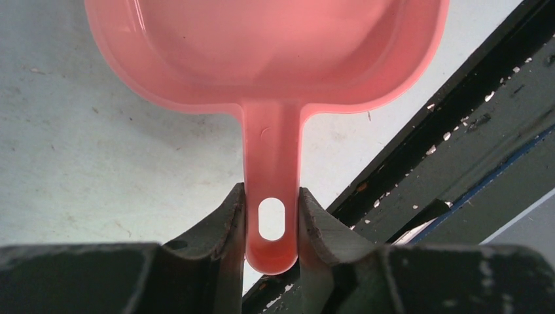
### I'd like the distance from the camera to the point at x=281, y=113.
4.9 inches, roughly.

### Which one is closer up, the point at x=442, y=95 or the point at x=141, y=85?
I'd say the point at x=141, y=85.

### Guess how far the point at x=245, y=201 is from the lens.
I'd estimate 4.9 inches.

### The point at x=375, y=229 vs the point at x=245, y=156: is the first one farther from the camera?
Yes

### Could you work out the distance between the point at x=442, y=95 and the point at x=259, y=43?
Roughly 4.7 inches in a straight line.

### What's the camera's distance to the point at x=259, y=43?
Around 5.2 inches.

